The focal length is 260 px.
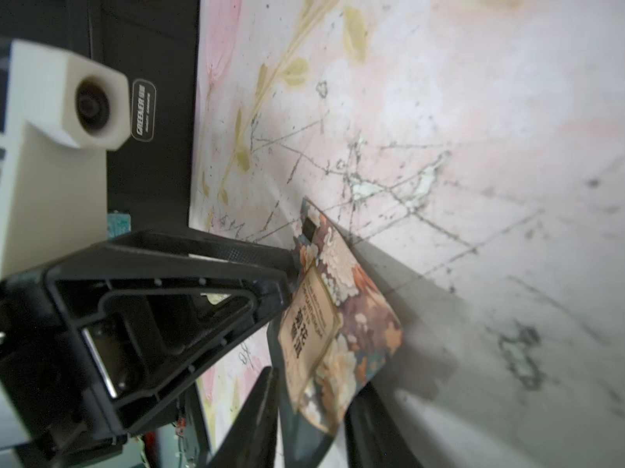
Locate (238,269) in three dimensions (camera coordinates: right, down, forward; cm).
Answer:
(-2.9, 1.3, 10.3)

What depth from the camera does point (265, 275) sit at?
105mm

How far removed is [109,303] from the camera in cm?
9.3

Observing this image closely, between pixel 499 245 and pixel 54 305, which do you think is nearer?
pixel 499 245

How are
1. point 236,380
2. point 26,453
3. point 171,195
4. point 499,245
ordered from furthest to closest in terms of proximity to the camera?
point 171,195 → point 236,380 → point 26,453 → point 499,245

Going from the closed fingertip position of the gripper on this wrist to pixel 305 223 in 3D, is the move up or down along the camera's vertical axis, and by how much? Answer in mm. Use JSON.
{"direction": "up", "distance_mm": 54}

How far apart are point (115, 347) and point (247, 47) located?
18.8 centimetres

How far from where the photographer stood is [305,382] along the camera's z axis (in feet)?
0.326

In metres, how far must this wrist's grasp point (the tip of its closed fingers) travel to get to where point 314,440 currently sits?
0.022

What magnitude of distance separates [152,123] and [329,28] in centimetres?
26.6

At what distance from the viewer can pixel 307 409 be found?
97 mm

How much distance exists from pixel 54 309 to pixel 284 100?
0.130 meters

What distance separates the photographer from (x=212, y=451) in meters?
0.272

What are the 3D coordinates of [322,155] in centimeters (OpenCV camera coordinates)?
(0.4, -3.3, 11.8)

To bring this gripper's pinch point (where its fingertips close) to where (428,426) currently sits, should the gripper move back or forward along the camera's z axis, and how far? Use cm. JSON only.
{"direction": "back", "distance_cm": 1.7}

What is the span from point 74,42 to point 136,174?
122mm

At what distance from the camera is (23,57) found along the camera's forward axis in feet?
0.281

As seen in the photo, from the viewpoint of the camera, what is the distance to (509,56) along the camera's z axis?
0.198ft

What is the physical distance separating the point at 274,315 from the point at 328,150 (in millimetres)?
69

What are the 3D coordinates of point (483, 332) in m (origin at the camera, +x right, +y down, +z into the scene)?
(0.043, 0.023, 0.067)

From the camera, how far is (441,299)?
0.075 meters

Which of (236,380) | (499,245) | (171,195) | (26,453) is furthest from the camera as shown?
(171,195)

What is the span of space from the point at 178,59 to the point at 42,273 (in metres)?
0.289

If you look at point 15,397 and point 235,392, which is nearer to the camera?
point 15,397

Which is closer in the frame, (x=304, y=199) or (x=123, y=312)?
(x=123, y=312)

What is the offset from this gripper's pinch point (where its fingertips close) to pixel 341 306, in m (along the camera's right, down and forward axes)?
(0.011, -0.025, -0.003)

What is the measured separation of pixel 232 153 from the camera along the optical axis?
21.3cm
